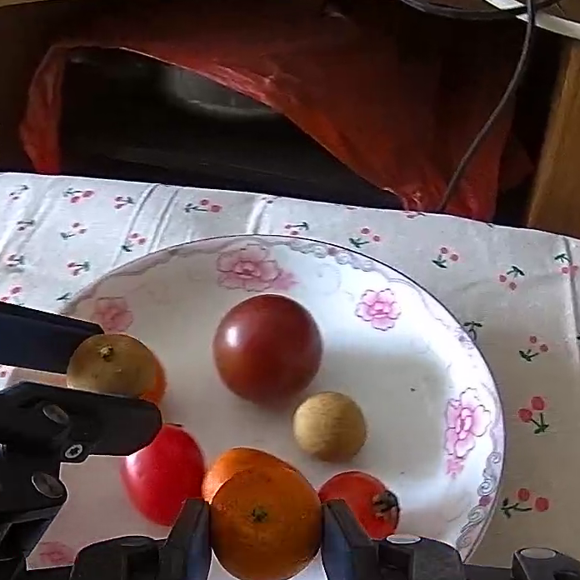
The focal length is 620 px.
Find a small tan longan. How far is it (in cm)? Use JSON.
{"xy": [329, 427], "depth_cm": 21.4}
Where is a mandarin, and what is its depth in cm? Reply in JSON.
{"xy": [267, 523], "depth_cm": 13.8}
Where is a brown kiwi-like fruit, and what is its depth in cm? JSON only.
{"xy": [108, 365], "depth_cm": 17.6}
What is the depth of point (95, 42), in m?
0.40
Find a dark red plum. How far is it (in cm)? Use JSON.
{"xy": [267, 348], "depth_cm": 22.3}
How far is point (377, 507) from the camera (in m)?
0.18
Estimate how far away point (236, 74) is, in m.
0.36
